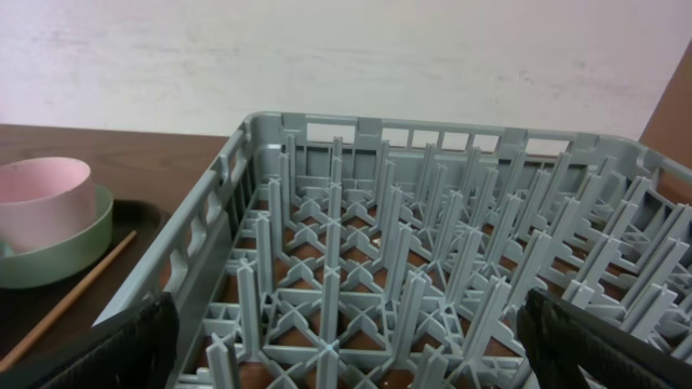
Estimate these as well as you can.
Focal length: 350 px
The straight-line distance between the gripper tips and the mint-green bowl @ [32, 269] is 310 mm.
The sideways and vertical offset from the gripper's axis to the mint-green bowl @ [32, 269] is 249 mm left and 100 mm down.
